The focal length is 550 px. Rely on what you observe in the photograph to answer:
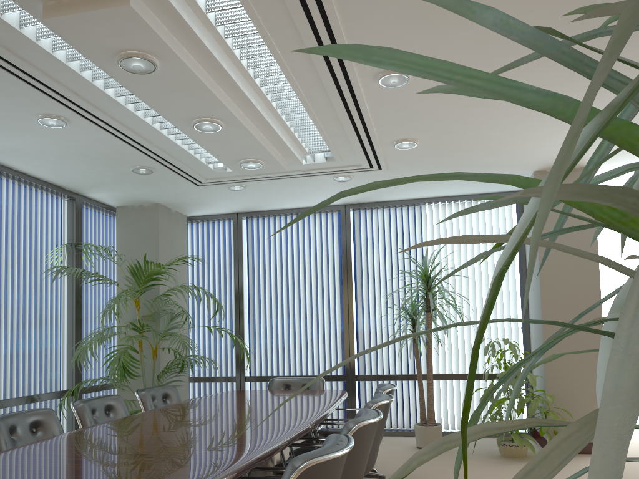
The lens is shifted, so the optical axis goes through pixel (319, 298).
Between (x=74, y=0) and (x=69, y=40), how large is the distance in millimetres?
265

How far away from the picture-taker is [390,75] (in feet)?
12.0

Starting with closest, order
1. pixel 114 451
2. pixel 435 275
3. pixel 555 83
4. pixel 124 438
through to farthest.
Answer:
pixel 114 451
pixel 124 438
pixel 555 83
pixel 435 275

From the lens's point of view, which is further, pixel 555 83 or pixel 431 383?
pixel 431 383

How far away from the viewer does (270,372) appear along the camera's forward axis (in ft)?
24.6

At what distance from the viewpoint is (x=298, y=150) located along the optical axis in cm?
508

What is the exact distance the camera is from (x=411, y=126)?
15.2ft

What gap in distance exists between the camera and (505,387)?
540 millimetres

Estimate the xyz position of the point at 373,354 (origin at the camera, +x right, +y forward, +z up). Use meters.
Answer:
(0.71, 7.24, -0.74)

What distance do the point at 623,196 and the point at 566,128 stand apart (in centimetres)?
513

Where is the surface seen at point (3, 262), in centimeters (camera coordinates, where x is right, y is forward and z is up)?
(-312, 543, 35)

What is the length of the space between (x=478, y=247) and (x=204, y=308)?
3835mm

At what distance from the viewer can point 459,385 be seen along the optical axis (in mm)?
6959

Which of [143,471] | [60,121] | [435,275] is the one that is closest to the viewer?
[143,471]

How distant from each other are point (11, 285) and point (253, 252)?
3114 millimetres

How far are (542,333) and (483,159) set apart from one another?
1957 millimetres

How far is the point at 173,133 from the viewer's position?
4674 millimetres

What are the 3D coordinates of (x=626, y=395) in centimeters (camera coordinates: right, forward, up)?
(11, 19, -3)

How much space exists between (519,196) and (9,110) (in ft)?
15.5

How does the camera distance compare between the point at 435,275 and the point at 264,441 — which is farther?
the point at 435,275

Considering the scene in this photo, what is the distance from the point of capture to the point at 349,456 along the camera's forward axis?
2.91 meters

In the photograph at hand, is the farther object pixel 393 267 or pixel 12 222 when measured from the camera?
pixel 393 267

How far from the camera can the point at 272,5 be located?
113 inches
